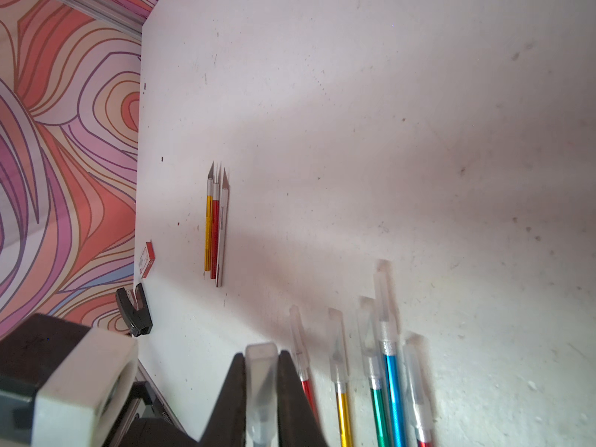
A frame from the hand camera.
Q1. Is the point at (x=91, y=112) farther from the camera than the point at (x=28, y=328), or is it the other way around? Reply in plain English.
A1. The point at (x=91, y=112) is further away.

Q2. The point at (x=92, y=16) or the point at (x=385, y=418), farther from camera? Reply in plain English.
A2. The farther one is the point at (x=92, y=16).

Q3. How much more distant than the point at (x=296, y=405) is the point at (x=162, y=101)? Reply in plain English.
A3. 376 mm.

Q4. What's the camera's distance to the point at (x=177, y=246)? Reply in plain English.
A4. Approximately 393 mm.

